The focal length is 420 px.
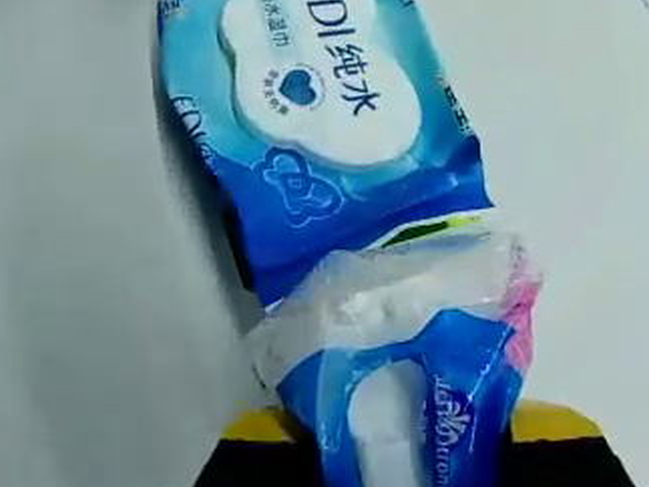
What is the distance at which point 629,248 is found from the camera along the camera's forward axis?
198mm

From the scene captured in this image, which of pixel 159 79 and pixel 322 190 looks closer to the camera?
pixel 322 190

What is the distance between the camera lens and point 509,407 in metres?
0.085

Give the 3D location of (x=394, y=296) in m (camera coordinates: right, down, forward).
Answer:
(0.015, 0.012, 0.092)

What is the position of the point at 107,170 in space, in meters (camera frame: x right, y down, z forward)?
(-0.108, -0.033, 0.186)

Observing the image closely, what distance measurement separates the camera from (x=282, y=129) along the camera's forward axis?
152 millimetres

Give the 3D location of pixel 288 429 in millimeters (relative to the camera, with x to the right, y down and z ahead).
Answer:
(-10, 42, 91)

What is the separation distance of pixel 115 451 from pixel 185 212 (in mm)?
117

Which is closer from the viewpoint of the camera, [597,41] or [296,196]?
[296,196]

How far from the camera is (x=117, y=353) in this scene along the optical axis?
0.171 meters

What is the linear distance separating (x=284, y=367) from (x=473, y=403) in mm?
41

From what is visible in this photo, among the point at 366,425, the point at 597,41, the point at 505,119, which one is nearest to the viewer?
the point at 366,425

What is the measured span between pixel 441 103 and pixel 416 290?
0.103 metres

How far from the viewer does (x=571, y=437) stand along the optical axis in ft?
0.240

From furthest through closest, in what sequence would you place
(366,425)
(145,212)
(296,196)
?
(145,212) > (296,196) > (366,425)

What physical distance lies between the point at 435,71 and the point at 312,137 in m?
0.064

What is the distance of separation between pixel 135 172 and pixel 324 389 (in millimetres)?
152

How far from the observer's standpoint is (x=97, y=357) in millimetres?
170

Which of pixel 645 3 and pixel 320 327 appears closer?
pixel 320 327

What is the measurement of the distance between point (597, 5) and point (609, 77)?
0.245 feet

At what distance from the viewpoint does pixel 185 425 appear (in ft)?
0.551

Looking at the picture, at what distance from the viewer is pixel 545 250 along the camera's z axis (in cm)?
19.4

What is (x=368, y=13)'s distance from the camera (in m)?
0.170
